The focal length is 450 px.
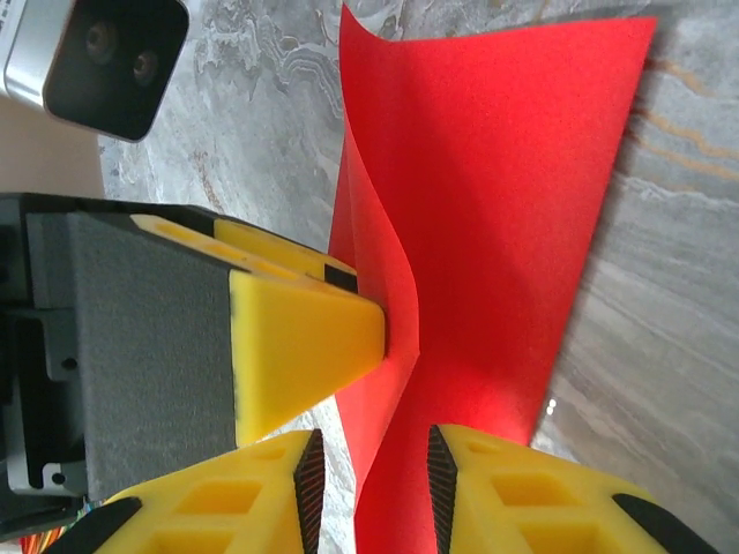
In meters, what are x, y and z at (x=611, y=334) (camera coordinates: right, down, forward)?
(0.046, 0.011, 0.087)

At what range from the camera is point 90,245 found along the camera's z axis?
88 mm

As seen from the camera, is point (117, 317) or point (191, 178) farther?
point (191, 178)

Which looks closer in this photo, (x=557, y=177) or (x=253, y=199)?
(x=557, y=177)

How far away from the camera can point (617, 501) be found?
61 mm

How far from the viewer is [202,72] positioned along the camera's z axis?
27.0 cm

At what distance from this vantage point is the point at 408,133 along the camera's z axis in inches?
4.93

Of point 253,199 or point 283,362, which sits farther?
point 253,199

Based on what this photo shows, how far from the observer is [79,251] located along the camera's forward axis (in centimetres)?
8.8

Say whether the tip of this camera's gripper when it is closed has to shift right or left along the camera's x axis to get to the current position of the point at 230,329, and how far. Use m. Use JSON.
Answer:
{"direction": "left", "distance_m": 0.028}

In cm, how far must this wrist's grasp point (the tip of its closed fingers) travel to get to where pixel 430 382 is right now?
3.3

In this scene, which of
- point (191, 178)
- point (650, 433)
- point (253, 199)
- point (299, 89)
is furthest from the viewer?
point (191, 178)

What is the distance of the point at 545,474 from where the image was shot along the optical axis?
0.069 meters

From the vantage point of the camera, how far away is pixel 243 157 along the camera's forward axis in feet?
0.745

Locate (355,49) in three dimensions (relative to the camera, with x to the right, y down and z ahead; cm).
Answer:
(-0.5, -7.0, 13.8)

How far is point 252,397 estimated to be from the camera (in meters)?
0.089

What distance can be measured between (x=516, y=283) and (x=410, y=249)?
34 mm

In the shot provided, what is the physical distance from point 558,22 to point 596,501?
0.088 meters

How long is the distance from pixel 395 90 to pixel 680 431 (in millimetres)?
105

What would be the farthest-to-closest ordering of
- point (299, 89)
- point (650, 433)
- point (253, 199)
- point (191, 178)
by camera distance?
point (191, 178)
point (253, 199)
point (299, 89)
point (650, 433)

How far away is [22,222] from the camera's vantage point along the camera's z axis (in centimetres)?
9.5

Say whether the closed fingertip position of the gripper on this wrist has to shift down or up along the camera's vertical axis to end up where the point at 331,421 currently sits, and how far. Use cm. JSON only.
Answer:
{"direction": "down", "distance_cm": 2.0}

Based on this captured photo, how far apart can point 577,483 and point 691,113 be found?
0.062 m

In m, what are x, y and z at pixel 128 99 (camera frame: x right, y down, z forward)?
(-0.060, -0.044, 0.111)

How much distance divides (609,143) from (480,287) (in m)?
0.042

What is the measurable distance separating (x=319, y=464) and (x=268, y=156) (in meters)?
0.151

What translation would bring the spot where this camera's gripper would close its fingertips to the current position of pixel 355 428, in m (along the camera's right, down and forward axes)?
(-0.006, 0.016, 0.059)
